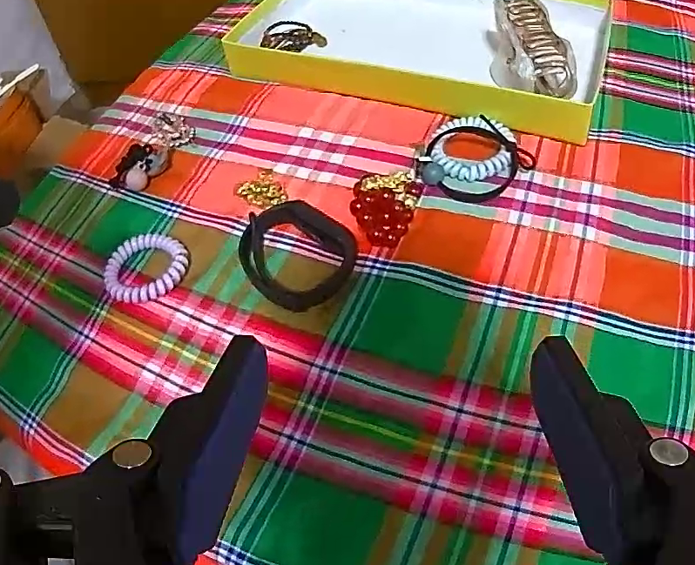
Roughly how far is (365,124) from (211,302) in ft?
0.52

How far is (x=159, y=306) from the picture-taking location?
0.948 feet

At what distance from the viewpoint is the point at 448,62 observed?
0.37 m

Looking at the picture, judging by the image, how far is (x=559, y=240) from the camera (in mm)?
272

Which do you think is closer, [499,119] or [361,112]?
[499,119]

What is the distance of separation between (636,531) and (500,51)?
356 mm

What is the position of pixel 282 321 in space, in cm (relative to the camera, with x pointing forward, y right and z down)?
(27.3, -3.3, 2.0)

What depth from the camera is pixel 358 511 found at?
214mm

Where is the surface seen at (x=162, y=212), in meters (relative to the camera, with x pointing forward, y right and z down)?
(0.332, -0.121, -0.042)

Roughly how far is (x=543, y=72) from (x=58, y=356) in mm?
342

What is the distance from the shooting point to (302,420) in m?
0.24

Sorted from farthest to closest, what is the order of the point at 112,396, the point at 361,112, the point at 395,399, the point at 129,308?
the point at 361,112, the point at 129,308, the point at 112,396, the point at 395,399

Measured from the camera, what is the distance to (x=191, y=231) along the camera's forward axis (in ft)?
1.05

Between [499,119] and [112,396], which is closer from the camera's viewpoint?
[112,396]

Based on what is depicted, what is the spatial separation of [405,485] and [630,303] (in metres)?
0.14

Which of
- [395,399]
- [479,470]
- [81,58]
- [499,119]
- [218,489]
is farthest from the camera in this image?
[81,58]

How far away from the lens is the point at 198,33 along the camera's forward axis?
457 mm

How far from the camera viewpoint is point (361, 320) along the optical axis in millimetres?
266

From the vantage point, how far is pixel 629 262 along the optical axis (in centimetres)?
25.7

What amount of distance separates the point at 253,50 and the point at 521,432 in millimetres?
315

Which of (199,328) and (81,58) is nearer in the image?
(199,328)

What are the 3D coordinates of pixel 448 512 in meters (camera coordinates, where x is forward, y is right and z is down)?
(0.208, 0.040, 0.097)

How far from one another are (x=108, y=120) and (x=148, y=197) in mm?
116
